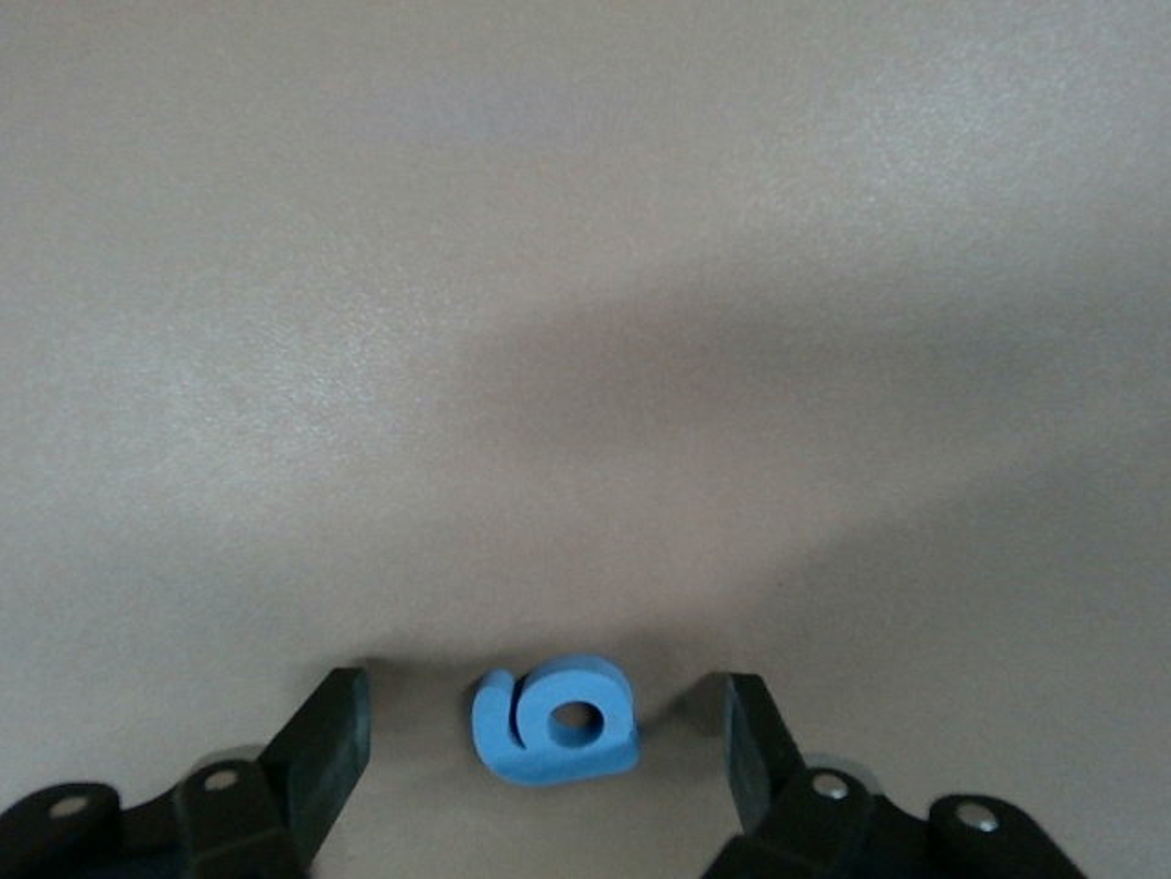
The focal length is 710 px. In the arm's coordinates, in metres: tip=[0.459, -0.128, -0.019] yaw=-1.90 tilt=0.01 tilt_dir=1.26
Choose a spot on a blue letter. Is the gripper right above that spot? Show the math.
Blue letter: at (553, 726)
Going straight down, the gripper lands at: (546, 715)
Gap right in the image ≈ 0.003 m
Gap up in the image ≈ 0.006 m
Image right, in the arm's axes = (cos(yaw), sin(yaw)) = (cos(-1.90), sin(-1.90)) = (-0.323, -0.946)
Image up, in the arm's axes = (-sin(yaw), cos(yaw)) = (0.946, -0.323)
Move = gap right × image right + gap up × image up = 0.003 × (-0.323, -0.946) + 0.006 × (0.946, -0.323) = (0.005, -0.005) m
New position = tip + move = (0.459, -0.128) + (0.005, -0.005) = (0.464, -0.133) m
Distance to move = √(0.005² + (-0.005)²) = 0.007 m
Lined up (within 0.02 m)? 0.007 < 0.02, so yes
